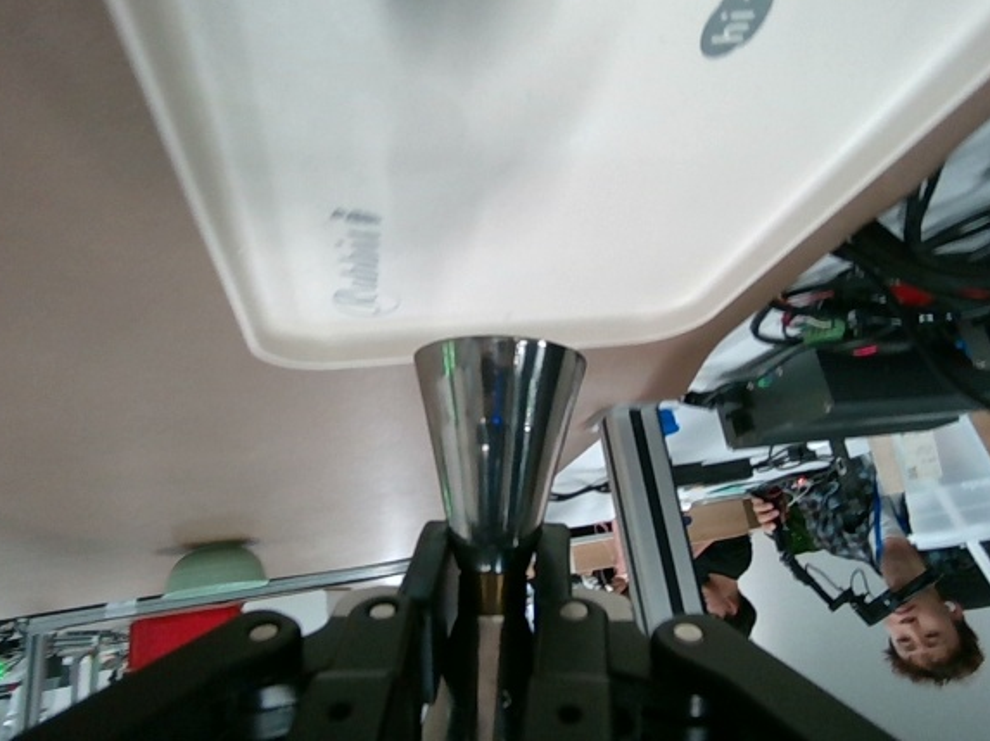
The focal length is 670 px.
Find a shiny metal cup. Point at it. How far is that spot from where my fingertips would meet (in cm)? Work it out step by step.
Where the fingertips would meet: pixel (493, 587), depth ≈ 16.4 cm
Shiny metal cup: pixel (498, 394), depth ≈ 14.8 cm
Forward = object depth - fingertip depth = 14.8 - 16.4 = -1.6 cm
Right of the fingertips ≈ 0.2 cm
Down from the fingertips ≈ -4.9 cm
Total distance = √(forward² + right² + down²) = √((-1.6)² + 0.2² + (-4.9)²) = 5.2 cm
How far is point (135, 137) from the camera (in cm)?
17.6
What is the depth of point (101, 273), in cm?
23.3
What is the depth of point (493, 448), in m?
0.148
